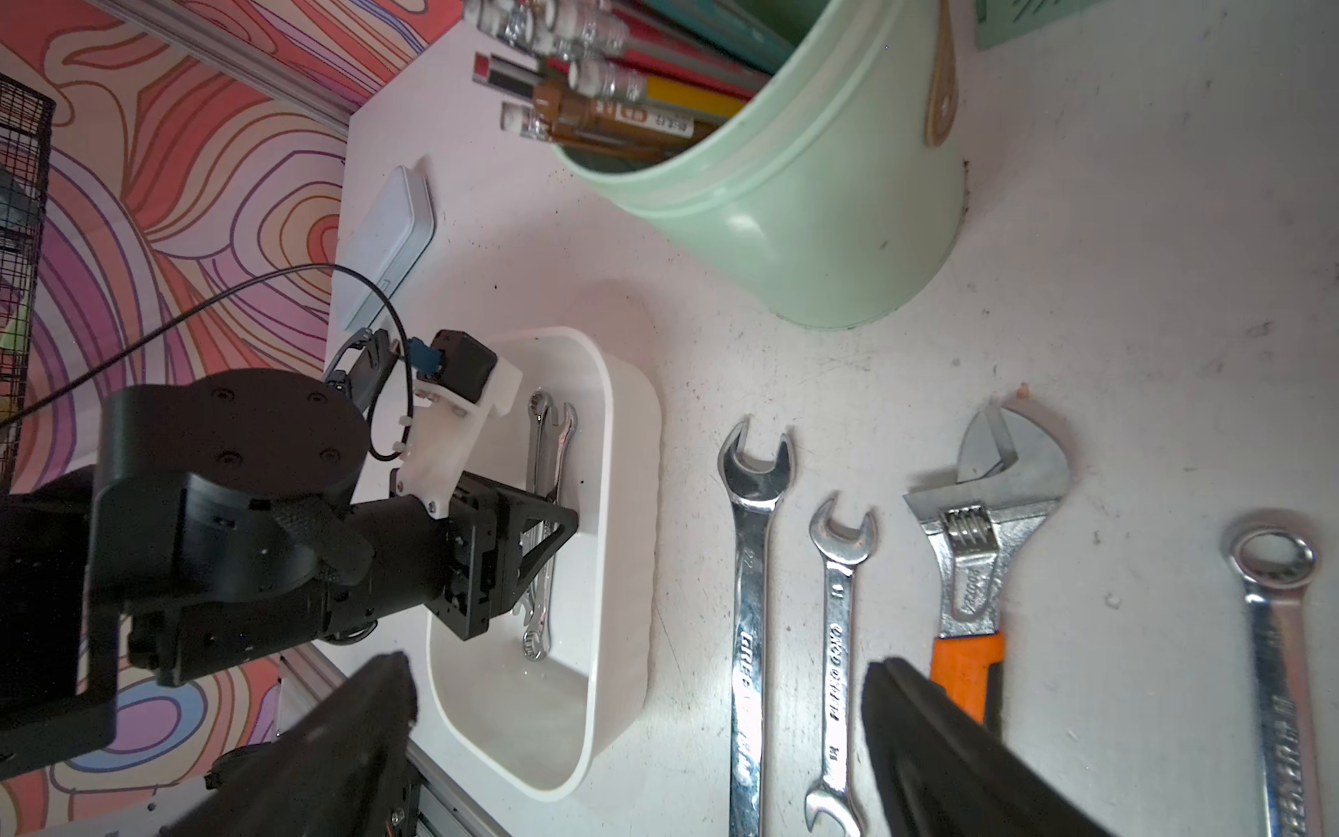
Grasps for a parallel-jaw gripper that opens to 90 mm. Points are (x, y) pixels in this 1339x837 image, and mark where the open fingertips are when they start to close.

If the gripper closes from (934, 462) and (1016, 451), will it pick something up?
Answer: No

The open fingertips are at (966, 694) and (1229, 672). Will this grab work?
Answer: No

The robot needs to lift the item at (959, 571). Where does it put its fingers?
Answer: [[902, 545], [1114, 481]]

